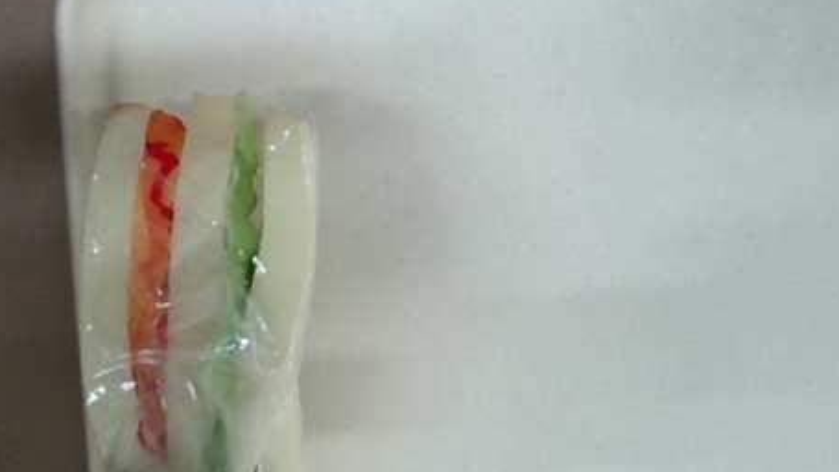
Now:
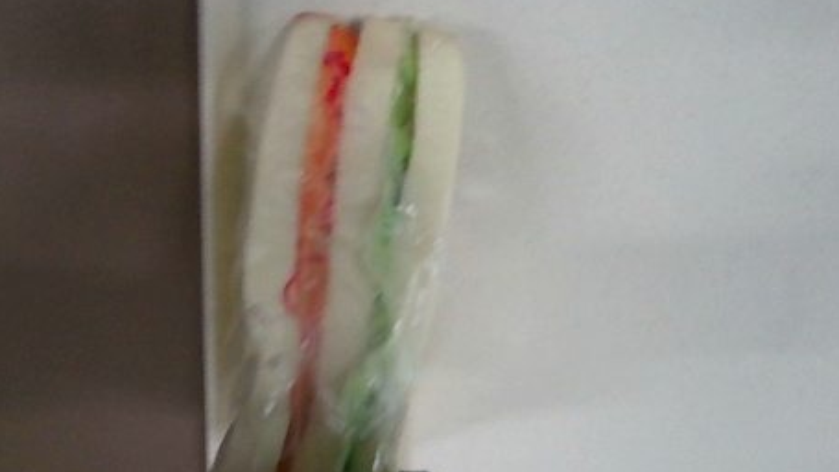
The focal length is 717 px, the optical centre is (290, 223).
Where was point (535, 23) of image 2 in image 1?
[407, 103]
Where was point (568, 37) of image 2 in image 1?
[442, 117]
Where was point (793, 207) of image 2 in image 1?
[682, 279]
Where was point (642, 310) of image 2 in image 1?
[544, 391]
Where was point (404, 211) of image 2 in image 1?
[243, 306]
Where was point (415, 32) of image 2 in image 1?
[257, 118]
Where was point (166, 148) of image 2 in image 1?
[39, 240]
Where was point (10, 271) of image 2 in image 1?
out of view
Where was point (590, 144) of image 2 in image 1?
[474, 223]
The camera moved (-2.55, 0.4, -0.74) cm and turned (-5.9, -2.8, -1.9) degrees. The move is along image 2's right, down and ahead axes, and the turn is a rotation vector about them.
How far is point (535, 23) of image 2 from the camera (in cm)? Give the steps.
In image 1: (407, 103)
Lens distortion: small
Corrected for the turn = (407, 103) rotated by (5.9, 2.8, 1.9) degrees = (452, 29)
Disparity in x = 452 - 535 = -83 px
Pixels from centre = 452 - 290 = 162 px
Depth = (focal length · move right - pixels from centre · move ahead) / disparity = (717 · (-2.55) - 162 · (-0.74)) / (-83) = (-1828.35 - (-119.88)) / (-83) = -1708.47 / (-83) = 20.6 cm
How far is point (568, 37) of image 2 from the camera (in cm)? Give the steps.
In image 1: (442, 117)
Lens distortion: small
Corrected for the turn = (442, 117) rotated by (5.9, 2.8, 1.9) degrees = (487, 44)
Disparity in x = 487 - 568 = -81 px
Pixels from centre = 487 - 290 = 197 px
Depth = (focal length · move right - pixels from centre · move ahead) / disparity = (717 · (-2.55) - 197 · (-0.74)) / (-81) = (-1828.35 - (-145.78)) / (-81) = -1682.57 / (-81) = 20.8 cm
